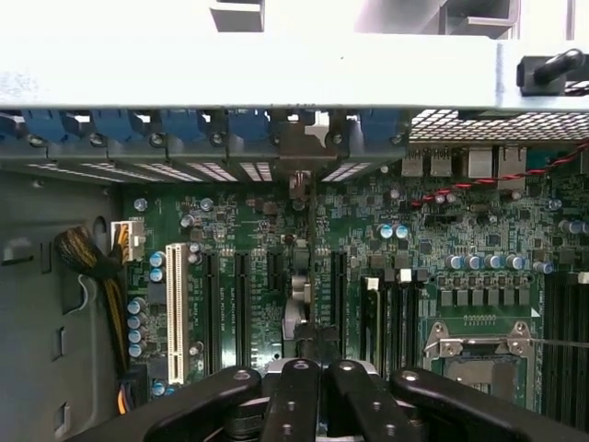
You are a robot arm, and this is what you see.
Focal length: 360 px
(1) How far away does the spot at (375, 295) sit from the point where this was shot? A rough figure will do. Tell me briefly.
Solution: The spot at (375, 295) sits about 21 centimetres away.
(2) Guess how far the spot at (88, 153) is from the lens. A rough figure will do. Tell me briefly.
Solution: It's roughly 12 centimetres from the lens.
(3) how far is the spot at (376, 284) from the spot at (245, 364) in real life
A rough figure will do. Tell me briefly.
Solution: Roughly 10 centimetres in a straight line.
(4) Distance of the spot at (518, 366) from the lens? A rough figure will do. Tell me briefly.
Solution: 24 centimetres, roughly.
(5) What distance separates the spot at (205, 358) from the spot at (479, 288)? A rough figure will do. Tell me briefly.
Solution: About 18 centimetres, straight-line.
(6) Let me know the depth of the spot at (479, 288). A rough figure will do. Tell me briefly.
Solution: Close to 24 centimetres.
